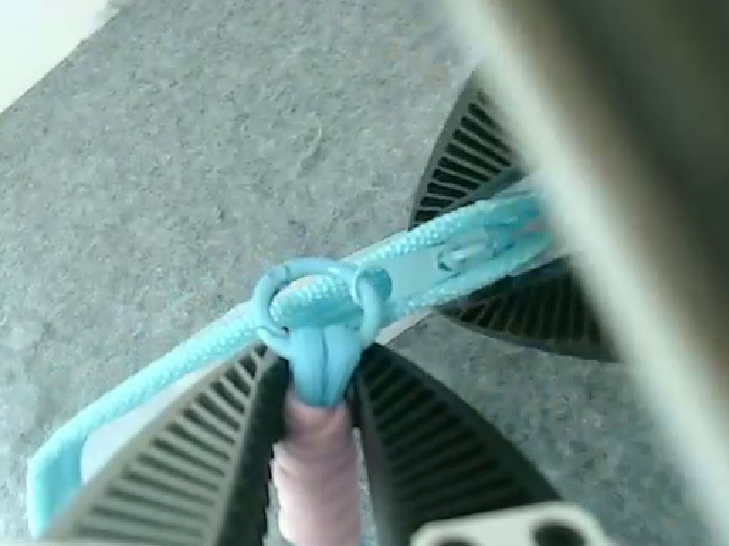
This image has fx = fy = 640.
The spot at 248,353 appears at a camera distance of 120 millimeters.
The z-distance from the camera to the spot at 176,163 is 369 millimeters.
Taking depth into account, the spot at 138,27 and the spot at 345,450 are 379 millimeters apart.
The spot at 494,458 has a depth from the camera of 91 millimeters.
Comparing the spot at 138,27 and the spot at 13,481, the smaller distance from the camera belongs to the spot at 13,481.
